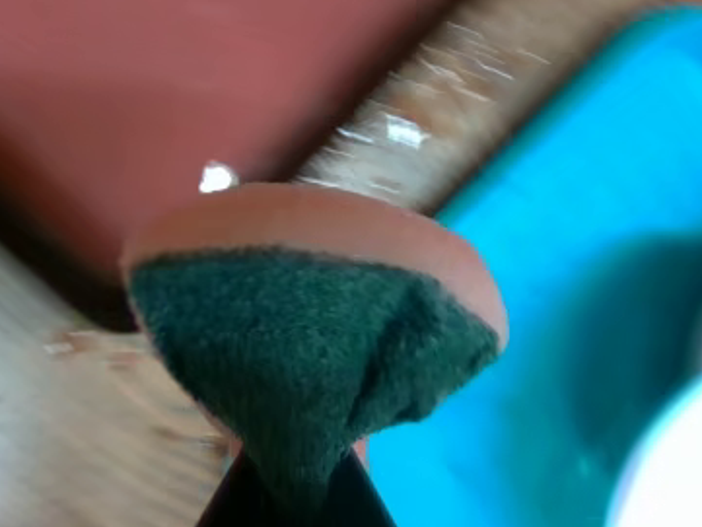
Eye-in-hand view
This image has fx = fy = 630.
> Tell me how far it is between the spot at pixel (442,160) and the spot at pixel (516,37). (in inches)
2.3
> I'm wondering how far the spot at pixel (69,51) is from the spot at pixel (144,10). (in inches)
1.2
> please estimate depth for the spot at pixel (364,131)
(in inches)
10.0
